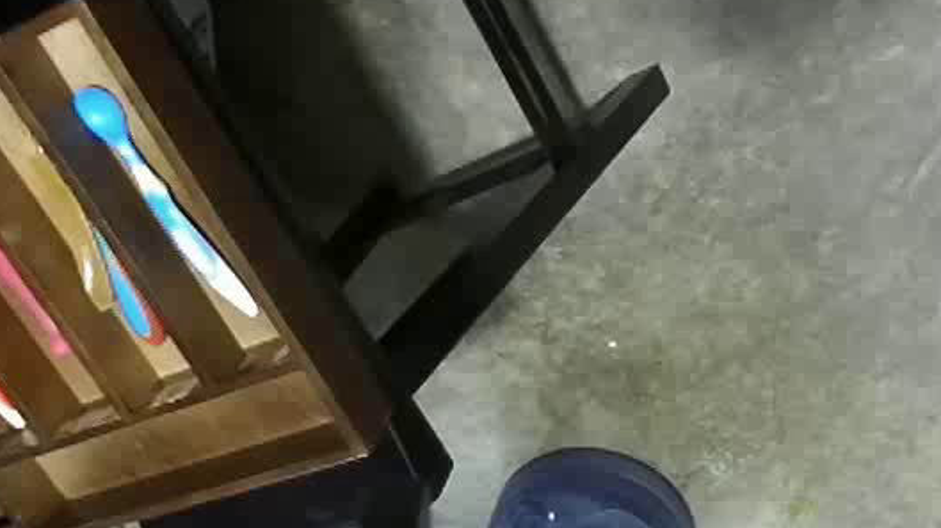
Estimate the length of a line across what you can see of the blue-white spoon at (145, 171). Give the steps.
Physical size ≈ 16.2 cm
Edges: (84, 89), (252, 315)
Apparent size = √((252 - 84)² + (315 - 89)²) = 282 px
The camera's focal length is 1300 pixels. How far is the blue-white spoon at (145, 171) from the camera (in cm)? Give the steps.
Distance from the camera = focal length × physical size / apparent size = 1300 × 16.2 / 282 = 74.7 cm
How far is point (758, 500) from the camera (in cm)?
168.3
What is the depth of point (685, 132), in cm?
143.3
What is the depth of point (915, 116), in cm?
137.4
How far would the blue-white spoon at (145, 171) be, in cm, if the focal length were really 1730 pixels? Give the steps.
Distance from the camera = focal length × physical size / apparent size = 1730 × 16.2 / 282 = 99.4 cm
